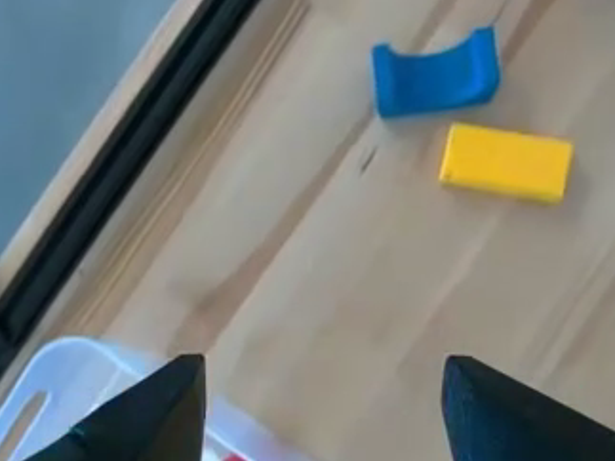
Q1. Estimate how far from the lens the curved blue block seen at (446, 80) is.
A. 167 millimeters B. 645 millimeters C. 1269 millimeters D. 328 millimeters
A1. D

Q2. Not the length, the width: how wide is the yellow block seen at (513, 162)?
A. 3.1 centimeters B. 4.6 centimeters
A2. A

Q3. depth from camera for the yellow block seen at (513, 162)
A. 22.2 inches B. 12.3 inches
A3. B

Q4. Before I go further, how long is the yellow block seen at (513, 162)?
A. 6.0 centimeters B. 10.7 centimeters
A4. A

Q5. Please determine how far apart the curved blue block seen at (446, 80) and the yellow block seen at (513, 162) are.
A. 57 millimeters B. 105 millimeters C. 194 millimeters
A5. A

